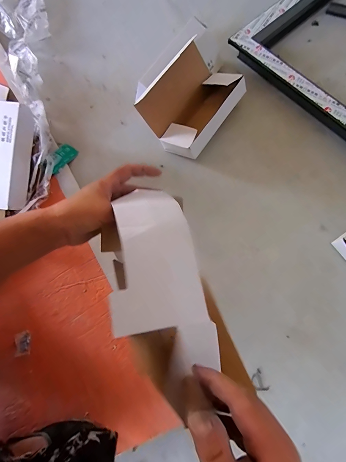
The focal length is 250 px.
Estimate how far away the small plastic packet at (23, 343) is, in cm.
49.1
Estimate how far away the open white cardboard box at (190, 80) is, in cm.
57.5
